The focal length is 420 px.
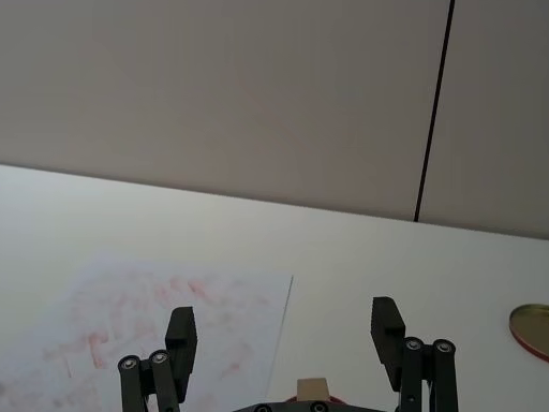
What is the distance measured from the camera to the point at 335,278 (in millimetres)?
408

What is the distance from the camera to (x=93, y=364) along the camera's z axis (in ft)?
1.036

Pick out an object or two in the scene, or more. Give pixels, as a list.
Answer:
- stamp (312, 387)

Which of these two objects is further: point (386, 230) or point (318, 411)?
point (386, 230)

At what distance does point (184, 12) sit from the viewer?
1.505 feet

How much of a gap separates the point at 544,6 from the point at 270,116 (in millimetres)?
279

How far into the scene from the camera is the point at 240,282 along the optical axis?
401 mm

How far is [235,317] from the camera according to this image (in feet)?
1.186

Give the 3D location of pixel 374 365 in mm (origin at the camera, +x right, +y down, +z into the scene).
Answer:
(76, 120, 318)

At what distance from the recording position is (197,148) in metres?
0.537

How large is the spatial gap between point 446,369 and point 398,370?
0.055 feet

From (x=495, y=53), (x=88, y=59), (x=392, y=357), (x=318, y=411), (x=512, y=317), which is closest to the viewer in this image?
(x=318, y=411)

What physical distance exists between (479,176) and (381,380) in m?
0.259

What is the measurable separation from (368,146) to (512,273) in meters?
0.194

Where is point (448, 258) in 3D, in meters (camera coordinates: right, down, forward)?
(0.179, 0.054, 0.434)

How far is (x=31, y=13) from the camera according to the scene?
51.0 cm

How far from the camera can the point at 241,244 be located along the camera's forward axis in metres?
0.457

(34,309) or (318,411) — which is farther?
(34,309)
